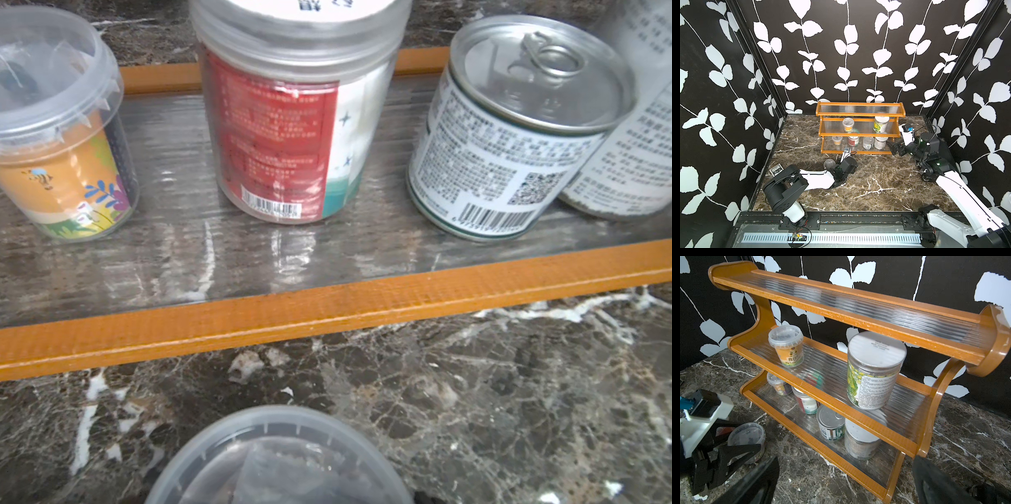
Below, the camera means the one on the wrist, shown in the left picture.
Edge to edge, the tin can seen at [510, 129] spans 0.07 m.
The distance of the red-labelled jar seen at [284, 113] from the tin can seen at [510, 129] is about 0.09 m.
